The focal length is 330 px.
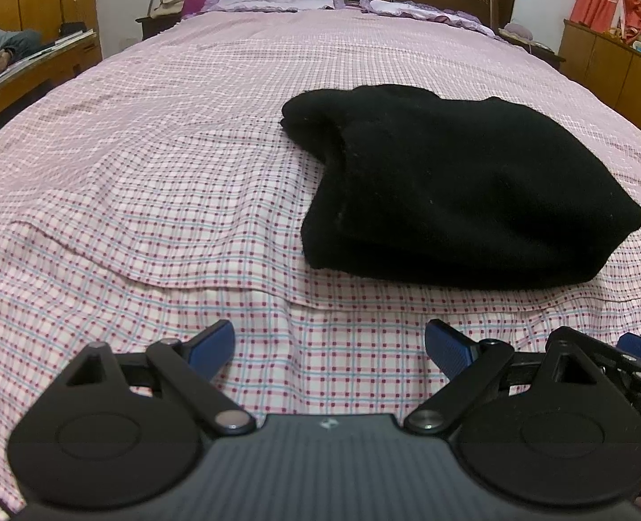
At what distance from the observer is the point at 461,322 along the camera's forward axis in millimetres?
180

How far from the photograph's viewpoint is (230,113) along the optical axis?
318 millimetres

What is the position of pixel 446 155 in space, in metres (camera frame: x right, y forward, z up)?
(0.078, 0.189, 0.065)

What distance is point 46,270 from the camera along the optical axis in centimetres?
15.4

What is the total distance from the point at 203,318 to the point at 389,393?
10.5 cm

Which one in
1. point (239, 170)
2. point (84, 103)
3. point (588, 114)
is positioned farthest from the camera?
point (588, 114)

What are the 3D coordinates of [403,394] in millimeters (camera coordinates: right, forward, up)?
(42, 157, -69)

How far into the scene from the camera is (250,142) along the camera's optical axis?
0.881ft

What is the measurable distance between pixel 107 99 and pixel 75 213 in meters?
0.342

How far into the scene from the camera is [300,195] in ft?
0.732

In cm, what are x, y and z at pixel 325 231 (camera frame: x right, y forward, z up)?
(0.2, 16.7, 1.5)

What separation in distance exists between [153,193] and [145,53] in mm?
645

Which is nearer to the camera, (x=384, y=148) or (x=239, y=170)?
(x=384, y=148)

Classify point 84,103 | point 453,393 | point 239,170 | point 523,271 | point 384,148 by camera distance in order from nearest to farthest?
point 453,393 < point 384,148 < point 523,271 < point 239,170 < point 84,103

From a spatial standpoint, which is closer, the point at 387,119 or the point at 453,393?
the point at 453,393

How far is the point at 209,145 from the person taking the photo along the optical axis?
0.862ft

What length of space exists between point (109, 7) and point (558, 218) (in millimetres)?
3022

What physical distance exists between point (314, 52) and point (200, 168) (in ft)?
1.351

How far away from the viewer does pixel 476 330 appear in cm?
17.7

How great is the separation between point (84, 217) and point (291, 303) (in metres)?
0.149

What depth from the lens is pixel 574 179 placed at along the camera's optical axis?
17.4cm

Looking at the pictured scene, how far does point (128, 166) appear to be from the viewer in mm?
230

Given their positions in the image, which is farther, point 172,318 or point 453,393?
point 172,318
